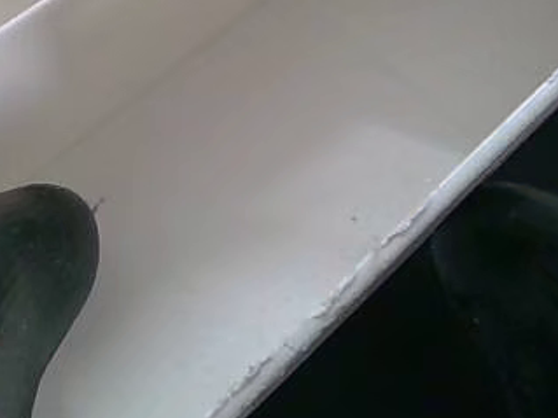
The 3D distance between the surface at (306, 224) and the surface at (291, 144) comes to 2.1 centimetres.
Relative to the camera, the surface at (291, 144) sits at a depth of 13.7 centimetres.
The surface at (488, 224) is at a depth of 8.5 centimetres.
